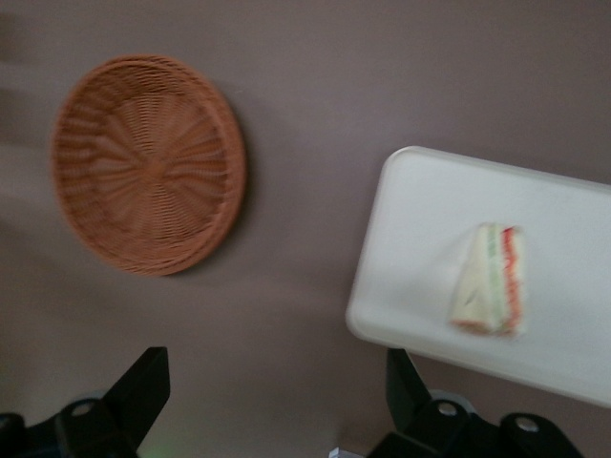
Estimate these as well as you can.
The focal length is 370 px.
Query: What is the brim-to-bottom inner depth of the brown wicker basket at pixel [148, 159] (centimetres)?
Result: 5
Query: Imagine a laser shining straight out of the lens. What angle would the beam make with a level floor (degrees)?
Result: 78
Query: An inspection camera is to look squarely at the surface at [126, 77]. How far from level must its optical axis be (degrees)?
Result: 28
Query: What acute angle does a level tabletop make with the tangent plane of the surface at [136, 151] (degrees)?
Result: 1
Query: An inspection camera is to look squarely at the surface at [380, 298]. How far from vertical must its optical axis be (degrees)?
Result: 1
